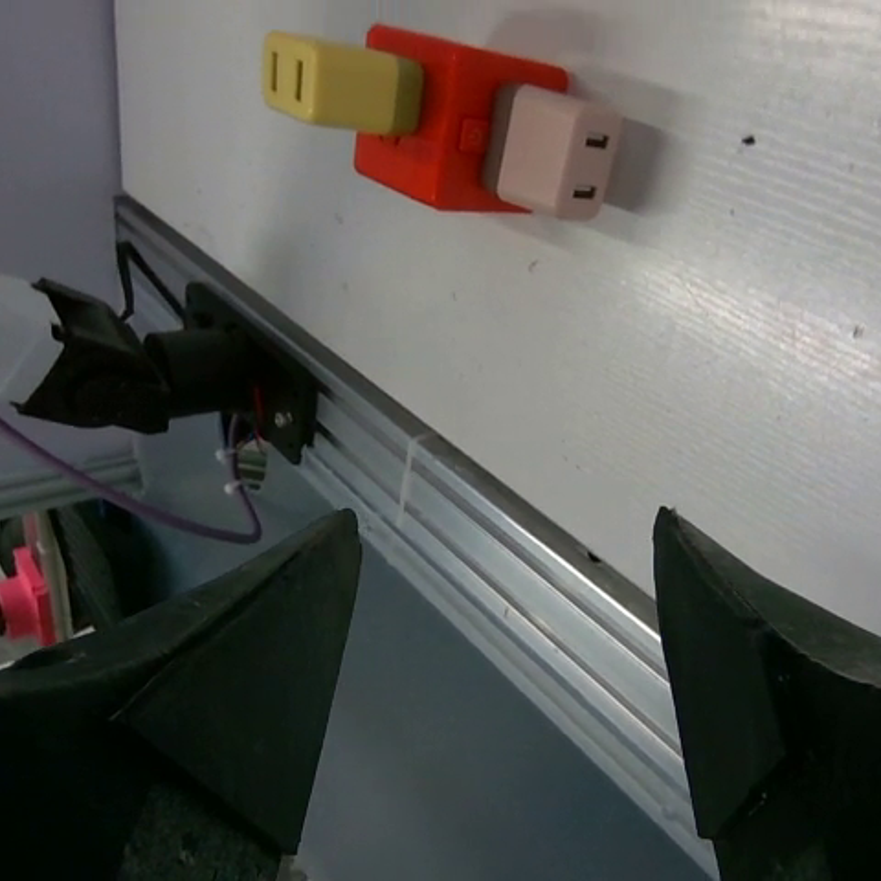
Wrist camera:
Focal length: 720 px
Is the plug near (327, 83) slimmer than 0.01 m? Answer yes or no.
no
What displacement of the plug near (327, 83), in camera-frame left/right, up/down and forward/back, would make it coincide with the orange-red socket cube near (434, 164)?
right 0.032 m / down 0.016 m / forward 0.029 m
